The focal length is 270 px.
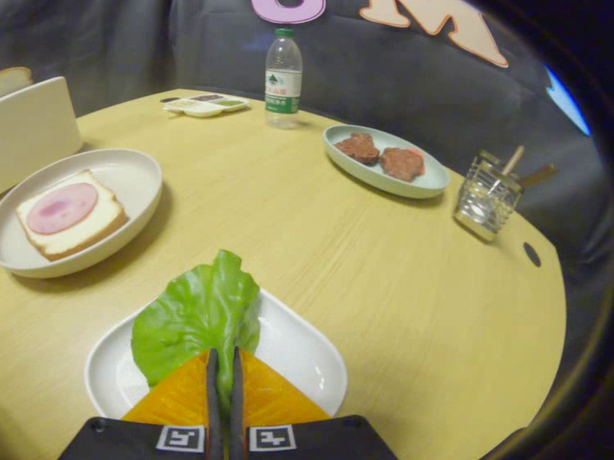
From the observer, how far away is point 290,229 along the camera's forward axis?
0.854 ft

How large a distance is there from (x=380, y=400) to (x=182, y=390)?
0.457 feet

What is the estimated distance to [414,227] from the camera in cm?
30.7

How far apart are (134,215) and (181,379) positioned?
19.5 centimetres

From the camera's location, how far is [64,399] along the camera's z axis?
8.5 centimetres

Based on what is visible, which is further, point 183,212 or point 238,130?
point 238,130

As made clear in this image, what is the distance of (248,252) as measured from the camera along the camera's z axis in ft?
0.745

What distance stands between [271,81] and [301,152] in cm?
16.0

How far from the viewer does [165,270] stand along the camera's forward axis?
7.64 inches

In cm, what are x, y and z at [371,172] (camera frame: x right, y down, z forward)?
(8.4, -8.1, 32.6)

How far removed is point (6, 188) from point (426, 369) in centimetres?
55.5

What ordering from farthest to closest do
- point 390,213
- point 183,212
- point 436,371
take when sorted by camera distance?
point 390,213 → point 183,212 → point 436,371

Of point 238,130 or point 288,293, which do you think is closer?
point 288,293

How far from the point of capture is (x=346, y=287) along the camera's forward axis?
0.722 ft

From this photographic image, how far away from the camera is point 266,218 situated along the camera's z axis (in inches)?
10.43

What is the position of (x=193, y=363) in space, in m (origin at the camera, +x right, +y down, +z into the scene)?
(-0.051, 0.075, 0.106)

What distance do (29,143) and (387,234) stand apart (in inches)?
19.30

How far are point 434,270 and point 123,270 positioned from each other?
0.298 m

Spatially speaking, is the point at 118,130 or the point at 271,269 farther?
the point at 118,130

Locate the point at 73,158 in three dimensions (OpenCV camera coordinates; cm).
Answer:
(-28.6, -11.9, 23.5)

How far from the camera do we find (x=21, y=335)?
4.04 inches

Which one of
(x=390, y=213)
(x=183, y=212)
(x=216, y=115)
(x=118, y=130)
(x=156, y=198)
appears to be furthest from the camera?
(x=216, y=115)

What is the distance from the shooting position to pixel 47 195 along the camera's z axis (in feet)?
0.601
